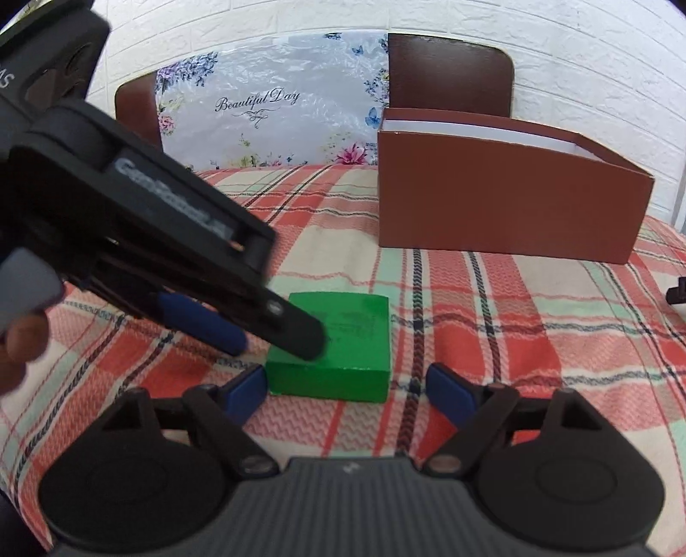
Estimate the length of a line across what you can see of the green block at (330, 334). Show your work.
Physical size ≈ 5.2 cm
Edge pixels: (325, 398), (334, 292)
Size in pixels = √((334 - 325)² + (398 - 292)²) = 106 px
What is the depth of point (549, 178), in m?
0.209
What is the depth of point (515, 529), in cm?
3.6
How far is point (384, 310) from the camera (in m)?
0.149
